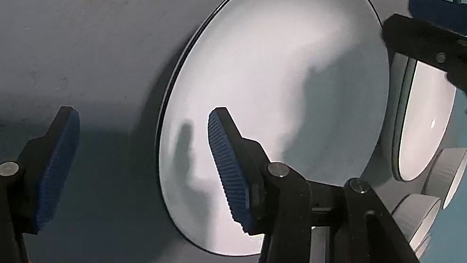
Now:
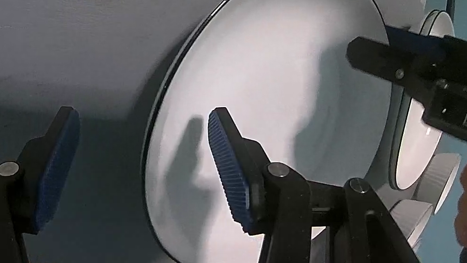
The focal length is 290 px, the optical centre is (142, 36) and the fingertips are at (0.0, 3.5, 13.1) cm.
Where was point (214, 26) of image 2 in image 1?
[215, 26]
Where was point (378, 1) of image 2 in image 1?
[374, 2]
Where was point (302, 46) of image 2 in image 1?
[300, 44]
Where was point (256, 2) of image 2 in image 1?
[254, 3]
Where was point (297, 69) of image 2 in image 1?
[296, 67]
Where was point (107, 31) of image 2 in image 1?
[117, 33]
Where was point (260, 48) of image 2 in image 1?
[258, 47]
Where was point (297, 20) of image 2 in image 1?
[295, 19]
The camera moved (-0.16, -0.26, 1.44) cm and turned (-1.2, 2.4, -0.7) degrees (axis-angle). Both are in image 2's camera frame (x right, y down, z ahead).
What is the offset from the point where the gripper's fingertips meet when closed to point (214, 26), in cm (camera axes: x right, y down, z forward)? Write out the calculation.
Same point in image 1: (215, 26)
Lens distortion: too large to triangulate
Depth by eye ≈ 11.4 cm
Right of the camera = (x - centre x) · depth / focal length = (214 - 142) · 11.4 / 290 = 2.8 cm
Down from the camera = (y - centre y) · depth / focal length = (26 - 36) · 11.4 / 290 = -0.4 cm
Offset = (right, down, depth) - fingertips = (2.8, -0.4, 11.4) - (0.0, 3.5, 13.1) = (2.8, -3.9, -1.7) cm
Would the fingertips close on that exact spot? no
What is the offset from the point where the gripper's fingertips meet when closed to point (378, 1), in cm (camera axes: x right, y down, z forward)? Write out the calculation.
Same point in image 1: (374, 2)
Lens distortion: too large to triangulate
Depth by eye ≈ 16.6 cm
Right of the camera ≈ 18.2 cm
Down from the camera ≈ -2.7 cm
Offset = (right, down, depth) - fingertips = (18.2, -2.7, 16.6) - (0.0, 3.5, 13.1) = (18.2, -6.2, 3.5) cm
Would the fingertips close on that exact spot? no
